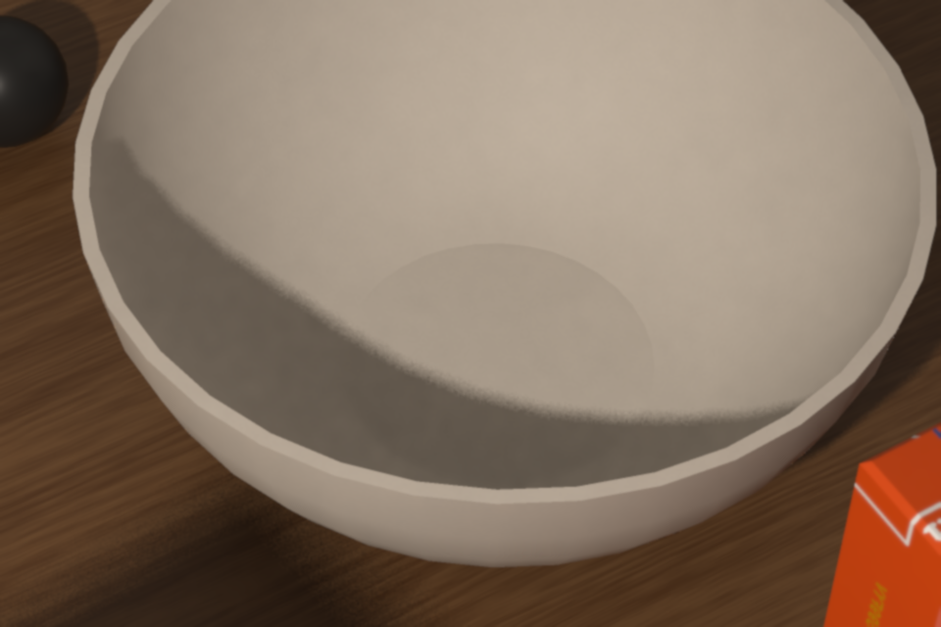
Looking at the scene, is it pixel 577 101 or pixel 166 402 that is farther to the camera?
pixel 577 101

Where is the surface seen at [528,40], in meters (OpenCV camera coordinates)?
(0.013, -0.059, 0.560)

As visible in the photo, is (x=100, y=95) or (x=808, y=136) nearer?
(x=100, y=95)

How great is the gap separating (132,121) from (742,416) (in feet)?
0.443

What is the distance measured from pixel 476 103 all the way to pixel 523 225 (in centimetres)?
2.9

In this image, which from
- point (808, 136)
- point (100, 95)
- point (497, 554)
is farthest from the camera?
point (808, 136)

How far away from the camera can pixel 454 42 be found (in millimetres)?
559

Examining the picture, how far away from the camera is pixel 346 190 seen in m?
0.556

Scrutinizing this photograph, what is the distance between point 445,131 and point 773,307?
0.277 feet

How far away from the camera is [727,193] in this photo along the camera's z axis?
547mm

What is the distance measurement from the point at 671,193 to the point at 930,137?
71 mm

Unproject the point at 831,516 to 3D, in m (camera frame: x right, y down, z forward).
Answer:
(0.072, 0.041, 0.517)

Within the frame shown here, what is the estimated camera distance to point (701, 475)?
0.444 m

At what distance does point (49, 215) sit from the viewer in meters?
0.567

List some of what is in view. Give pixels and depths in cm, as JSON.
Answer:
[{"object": "bowl", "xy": [505, 253], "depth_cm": 55.6}]

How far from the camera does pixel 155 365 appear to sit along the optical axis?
17.93 inches

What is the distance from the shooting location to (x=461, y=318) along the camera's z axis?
0.544m

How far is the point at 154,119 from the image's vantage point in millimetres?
520
